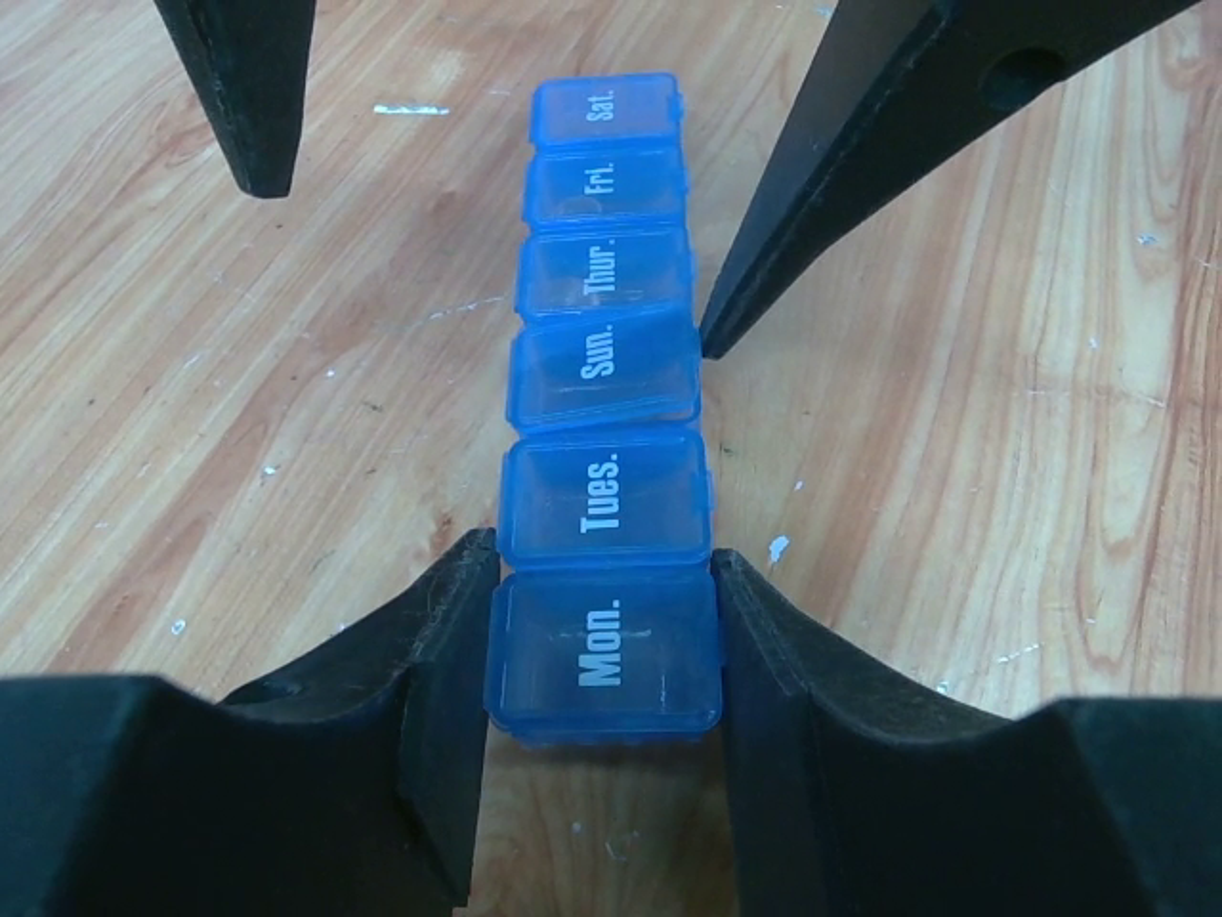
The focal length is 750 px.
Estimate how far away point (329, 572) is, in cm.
16.3
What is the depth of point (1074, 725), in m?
0.03
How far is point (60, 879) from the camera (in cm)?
3.1
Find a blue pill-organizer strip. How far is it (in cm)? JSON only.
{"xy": [604, 650], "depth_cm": 12.4}
